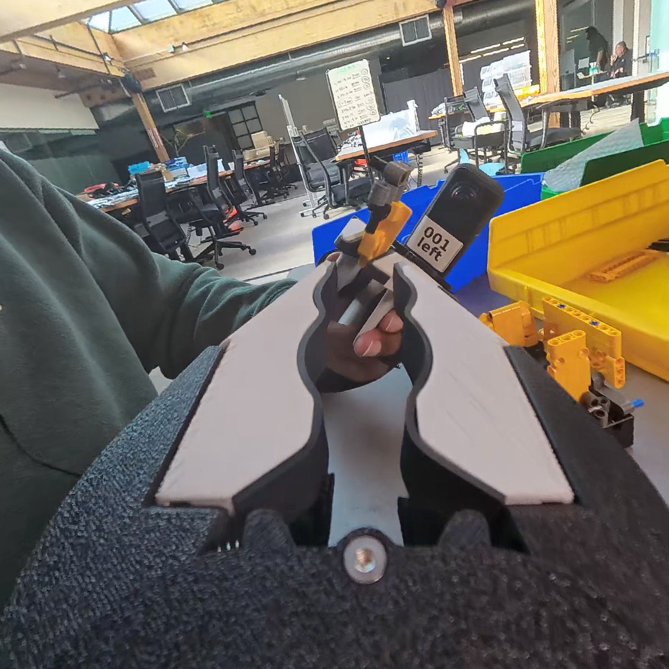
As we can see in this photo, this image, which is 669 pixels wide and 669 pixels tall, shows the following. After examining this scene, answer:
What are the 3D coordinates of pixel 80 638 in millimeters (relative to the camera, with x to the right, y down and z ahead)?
(-29, 36, 53)

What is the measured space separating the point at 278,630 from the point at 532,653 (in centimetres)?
2.8

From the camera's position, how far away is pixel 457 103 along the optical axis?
14.624 feet

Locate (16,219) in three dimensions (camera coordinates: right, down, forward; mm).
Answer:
(-233, -88, 310)

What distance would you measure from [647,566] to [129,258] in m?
0.442

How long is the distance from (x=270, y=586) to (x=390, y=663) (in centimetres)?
1.6

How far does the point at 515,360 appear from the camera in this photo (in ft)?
0.287

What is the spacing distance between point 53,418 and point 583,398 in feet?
1.041

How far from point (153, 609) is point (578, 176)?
0.680 metres

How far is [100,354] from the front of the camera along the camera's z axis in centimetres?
30.8

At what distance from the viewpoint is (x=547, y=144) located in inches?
118.38

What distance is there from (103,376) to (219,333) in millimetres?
128

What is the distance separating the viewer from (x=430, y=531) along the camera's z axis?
235 mm

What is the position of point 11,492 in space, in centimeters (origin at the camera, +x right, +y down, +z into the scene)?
(-15.5, 7.5, 21.4)

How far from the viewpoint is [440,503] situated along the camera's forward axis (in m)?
0.074

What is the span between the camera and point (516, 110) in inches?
117.61

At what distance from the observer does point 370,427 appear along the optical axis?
1.089ft

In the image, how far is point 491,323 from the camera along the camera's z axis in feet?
0.969
